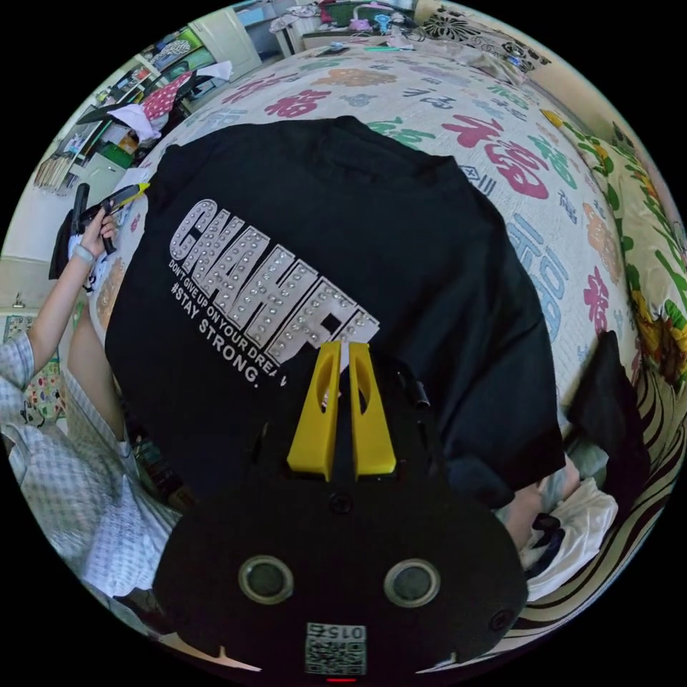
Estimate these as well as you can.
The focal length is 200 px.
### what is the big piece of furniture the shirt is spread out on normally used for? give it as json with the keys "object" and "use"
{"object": "bed", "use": "sleeping or resting on"}

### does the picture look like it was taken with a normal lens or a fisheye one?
fisheye, with black corners

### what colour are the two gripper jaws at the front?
bright yellow

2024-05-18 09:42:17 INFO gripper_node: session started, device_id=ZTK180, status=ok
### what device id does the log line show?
the device id in the log line is ZTK180.

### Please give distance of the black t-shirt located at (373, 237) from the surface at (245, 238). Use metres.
0.152 m

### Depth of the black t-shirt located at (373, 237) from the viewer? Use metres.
0.189 m

